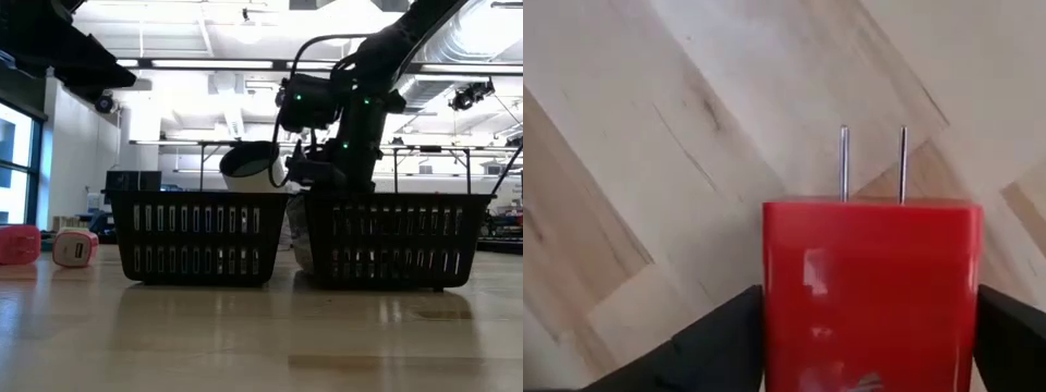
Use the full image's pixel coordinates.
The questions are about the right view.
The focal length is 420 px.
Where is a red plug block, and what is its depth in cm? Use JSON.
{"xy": [869, 333], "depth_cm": 8.1}
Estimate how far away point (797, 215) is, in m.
0.081
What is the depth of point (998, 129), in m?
0.090
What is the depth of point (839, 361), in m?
0.082
